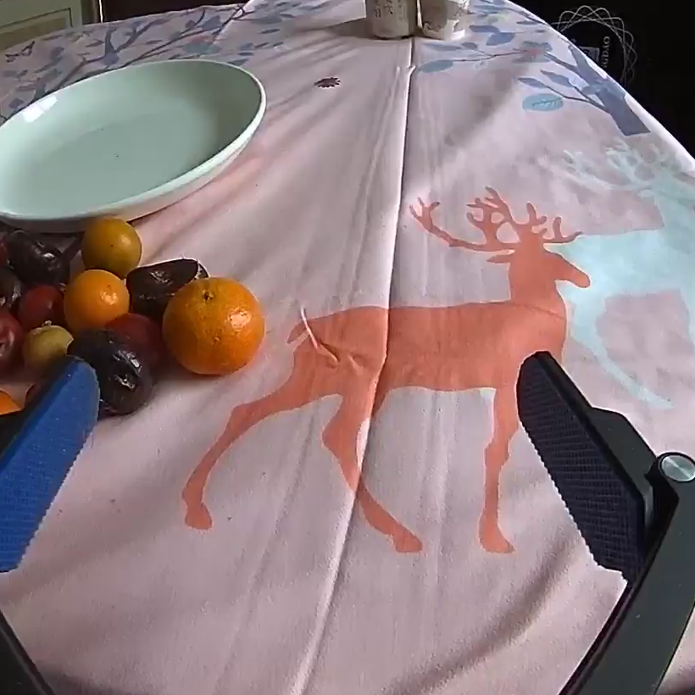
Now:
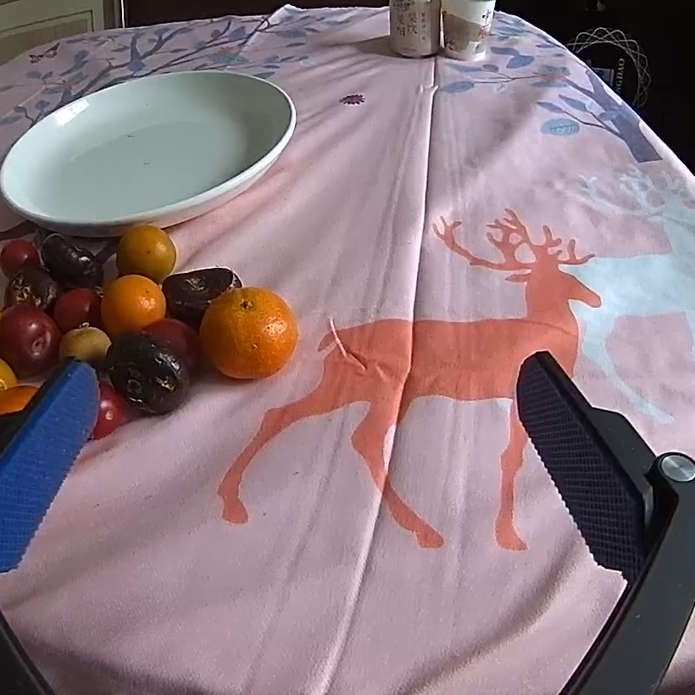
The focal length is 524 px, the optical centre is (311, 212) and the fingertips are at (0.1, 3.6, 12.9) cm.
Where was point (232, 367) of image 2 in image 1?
[195, 362]
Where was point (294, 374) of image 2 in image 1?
[262, 367]
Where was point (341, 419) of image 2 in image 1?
[311, 415]
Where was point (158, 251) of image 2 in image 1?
[121, 244]
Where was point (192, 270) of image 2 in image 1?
[158, 263]
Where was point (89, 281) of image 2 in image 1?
[53, 278]
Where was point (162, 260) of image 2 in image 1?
[126, 254]
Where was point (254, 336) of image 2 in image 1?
[216, 328]
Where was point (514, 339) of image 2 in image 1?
[498, 324]
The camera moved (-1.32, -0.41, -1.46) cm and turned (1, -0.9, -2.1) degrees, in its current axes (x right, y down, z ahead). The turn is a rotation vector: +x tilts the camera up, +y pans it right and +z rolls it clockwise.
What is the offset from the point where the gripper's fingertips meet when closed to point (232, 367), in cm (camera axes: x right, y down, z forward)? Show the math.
Same point in image 1: (195, 362)
Lens distortion: small
Without the rotation = (195, 362) rotated by (-1, 0.9, 2.1) degrees = (197, 367)
Parallax in x = 197 - 232 = -35 px
Pixels from centre = 197 - 311 = -114 px
Depth = (focal length * move right - pixels from centre * move ahead) / parallax = (524 * (-1.32) - (-114) * (-1.46)) / (-35) = (-691.68 - 166.44) / (-35) = -858.12 / (-35) = 24.5 cm
Right of the camera ≈ -3.8 cm
Down from the camera ≈ 7.6 cm
Offset = (right, down, depth) - fingertips = (-3.8, 7.6, 24.5) - (0.1, 3.6, 12.9) = (-3.9, 4.0, 11.6) cm
If I closed now, would that point be between the fingertips? no
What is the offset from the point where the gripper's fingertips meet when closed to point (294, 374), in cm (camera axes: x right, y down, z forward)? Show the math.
Same point in image 1: (262, 367)
Lens distortion: small
Without the rotation = (262, 367) rotated by (-1, 0.9, 2.1) degrees = (264, 375)
Parallax in x = 264 - 294 = -30 px
Pixels from centre = 264 - 311 = -47 px
Depth = (focal length * move right - pixels from centre * move ahead) / parallax = (524 * (-1.32) - (-47) * (-1.46)) / (-30) = (-691.68 - 68.62) / (-30) = -760.3 / (-30) = 25.3 cm
Right of the camera ≈ -0.8 cm
Down from the camera ≈ 8.1 cm
Offset = (right, down, depth) - fingertips = (-0.8, 8.1, 25.3) - (0.1, 3.6, 12.9) = (-0.9, 4.5, 12.4) cm
If I closed now, would that point be between the fingertips? no
